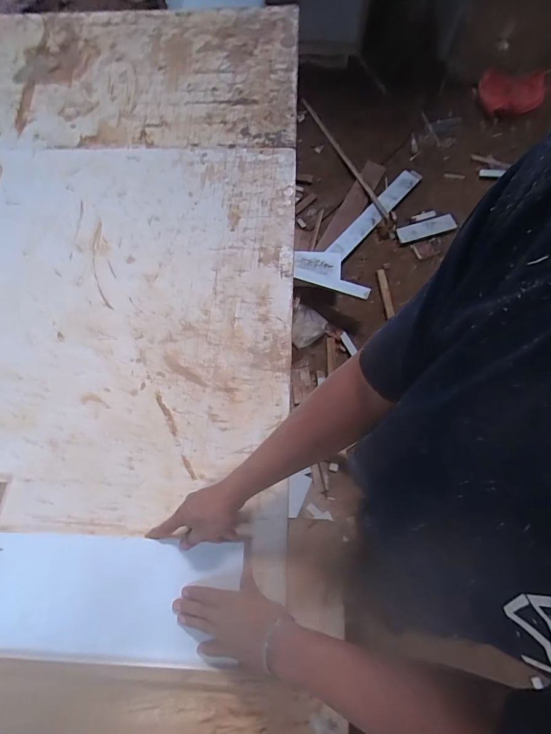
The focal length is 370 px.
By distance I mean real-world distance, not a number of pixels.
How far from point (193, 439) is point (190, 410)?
0.166 feet

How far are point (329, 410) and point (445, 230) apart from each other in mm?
1484

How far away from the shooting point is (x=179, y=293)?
0.72 metres

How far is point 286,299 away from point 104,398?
1.233ft

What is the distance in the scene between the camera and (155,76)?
2.960ft

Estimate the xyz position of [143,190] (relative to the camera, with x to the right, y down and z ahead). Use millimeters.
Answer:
(-276, -368, 783)

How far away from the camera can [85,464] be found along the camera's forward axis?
2.090ft

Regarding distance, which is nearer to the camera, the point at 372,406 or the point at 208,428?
the point at 372,406

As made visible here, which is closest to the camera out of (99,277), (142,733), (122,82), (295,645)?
(295,645)

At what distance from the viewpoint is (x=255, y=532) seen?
0.60m

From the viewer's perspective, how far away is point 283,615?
0.48 metres

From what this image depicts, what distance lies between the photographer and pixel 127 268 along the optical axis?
0.74 m

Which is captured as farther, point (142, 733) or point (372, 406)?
point (142, 733)

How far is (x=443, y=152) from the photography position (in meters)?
1.65

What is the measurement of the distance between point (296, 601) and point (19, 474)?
49.8 cm

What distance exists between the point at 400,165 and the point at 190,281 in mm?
1506

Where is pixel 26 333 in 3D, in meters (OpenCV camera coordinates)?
(-0.468, -0.063, 0.704)

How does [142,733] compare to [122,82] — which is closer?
[142,733]

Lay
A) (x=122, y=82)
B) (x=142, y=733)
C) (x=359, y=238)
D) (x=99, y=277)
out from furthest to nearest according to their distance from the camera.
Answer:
(x=359, y=238), (x=122, y=82), (x=99, y=277), (x=142, y=733)

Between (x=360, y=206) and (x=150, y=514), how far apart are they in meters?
1.51

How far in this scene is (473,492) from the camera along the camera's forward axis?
0.934 feet

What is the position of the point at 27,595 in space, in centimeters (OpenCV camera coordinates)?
(-37.7, 34.7, 56.9)

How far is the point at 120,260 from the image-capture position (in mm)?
743
